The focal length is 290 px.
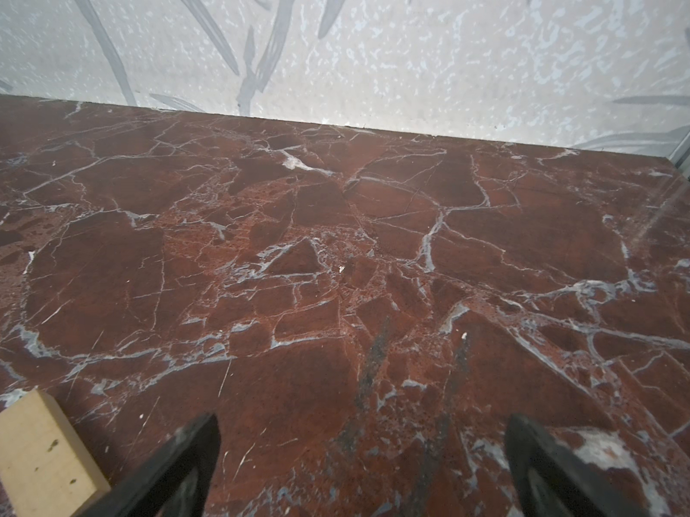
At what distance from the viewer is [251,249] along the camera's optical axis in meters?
0.255

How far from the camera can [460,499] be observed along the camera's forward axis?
138mm

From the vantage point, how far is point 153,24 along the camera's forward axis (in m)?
0.420

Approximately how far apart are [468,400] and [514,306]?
0.079 m

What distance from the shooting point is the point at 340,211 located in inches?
11.23

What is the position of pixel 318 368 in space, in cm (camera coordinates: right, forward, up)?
(-1.7, 18.4, -6.5)

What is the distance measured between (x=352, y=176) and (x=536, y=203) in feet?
0.623

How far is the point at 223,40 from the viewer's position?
0.410 m

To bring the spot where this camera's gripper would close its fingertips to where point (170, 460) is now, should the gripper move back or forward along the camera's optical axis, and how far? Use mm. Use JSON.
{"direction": "back", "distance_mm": 19}

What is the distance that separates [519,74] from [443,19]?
0.364 ft

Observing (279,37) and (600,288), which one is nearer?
(600,288)

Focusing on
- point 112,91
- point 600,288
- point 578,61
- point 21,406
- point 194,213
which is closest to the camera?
point 21,406

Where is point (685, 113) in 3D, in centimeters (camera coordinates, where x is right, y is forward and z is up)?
(40.5, 32.7, 16.1)

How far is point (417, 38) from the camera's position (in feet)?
1.151

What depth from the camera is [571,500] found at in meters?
0.063

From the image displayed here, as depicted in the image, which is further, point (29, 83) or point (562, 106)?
point (29, 83)

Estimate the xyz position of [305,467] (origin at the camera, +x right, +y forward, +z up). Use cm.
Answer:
(-2.0, 15.1, -10.1)

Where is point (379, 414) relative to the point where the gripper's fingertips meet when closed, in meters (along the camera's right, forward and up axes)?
(0.016, 0.072, -0.032)

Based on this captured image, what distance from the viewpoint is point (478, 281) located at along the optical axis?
223mm

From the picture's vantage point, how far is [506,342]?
7.48 inches

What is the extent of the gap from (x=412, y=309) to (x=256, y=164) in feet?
0.805

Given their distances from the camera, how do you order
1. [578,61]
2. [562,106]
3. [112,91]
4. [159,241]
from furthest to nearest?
[112,91], [562,106], [578,61], [159,241]

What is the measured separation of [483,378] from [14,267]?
14.54 inches

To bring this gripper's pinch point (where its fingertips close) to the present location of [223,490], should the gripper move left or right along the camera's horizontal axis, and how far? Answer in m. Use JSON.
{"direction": "left", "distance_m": 0.063}

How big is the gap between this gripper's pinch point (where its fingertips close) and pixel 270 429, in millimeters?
90

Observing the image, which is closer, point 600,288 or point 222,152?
point 600,288

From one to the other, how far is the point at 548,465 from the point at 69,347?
26.8cm
